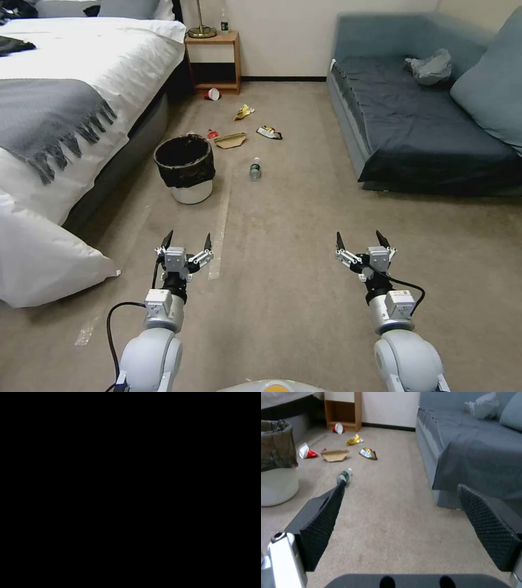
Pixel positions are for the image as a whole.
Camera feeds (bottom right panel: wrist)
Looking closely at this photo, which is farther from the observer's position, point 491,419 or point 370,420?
point 370,420

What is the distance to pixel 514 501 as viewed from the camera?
590 mm

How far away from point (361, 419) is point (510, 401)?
156.7 centimetres

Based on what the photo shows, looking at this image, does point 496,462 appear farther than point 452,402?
No

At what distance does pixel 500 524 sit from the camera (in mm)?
74

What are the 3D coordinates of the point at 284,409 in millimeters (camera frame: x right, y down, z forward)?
(-876, -491, 1064)

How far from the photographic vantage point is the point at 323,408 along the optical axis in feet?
5.357

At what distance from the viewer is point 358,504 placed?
0.678 meters

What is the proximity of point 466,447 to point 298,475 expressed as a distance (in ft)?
3.133

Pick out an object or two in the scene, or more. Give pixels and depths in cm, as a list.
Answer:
- trash can (276, 463): 54.5 cm

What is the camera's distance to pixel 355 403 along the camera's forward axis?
152.9 centimetres

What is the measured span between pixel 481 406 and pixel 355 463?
1.032 m

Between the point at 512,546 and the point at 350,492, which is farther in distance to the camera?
the point at 350,492

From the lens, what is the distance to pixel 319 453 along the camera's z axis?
1.099 metres

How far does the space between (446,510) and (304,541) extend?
692mm

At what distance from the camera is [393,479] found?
34.69 inches

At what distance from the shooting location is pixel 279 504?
629 mm

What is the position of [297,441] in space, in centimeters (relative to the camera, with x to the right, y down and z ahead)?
(-90.7, -34.6, 126.3)
